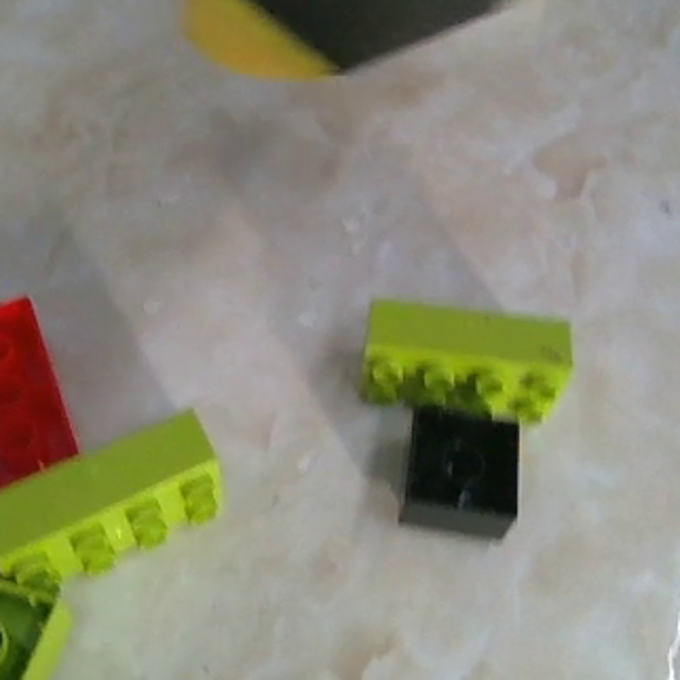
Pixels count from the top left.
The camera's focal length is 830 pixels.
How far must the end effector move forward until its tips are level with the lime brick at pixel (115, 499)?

10.3 cm from the fingertips.

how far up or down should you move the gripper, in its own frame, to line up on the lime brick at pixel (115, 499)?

You'd move 8.4 cm down.

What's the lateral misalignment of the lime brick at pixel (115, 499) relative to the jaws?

5.2 cm to the left, approximately.

